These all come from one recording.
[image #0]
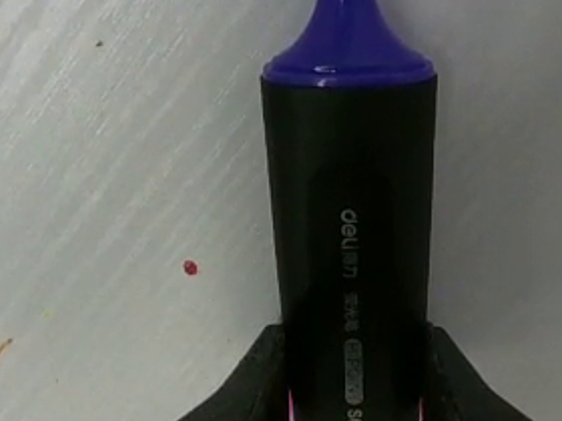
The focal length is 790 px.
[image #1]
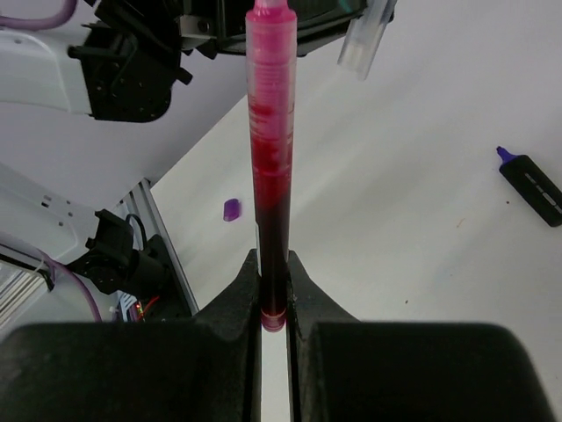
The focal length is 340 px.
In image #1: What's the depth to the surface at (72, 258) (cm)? 41.4
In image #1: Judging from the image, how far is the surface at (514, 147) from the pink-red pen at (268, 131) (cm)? 37.7
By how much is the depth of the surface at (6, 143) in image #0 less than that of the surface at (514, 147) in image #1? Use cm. 21.1
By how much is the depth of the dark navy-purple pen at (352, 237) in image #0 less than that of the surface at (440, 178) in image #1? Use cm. 25.5
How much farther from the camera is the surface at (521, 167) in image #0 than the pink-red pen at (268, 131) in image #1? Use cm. 6.1
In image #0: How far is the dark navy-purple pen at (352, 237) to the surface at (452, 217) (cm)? 2.4
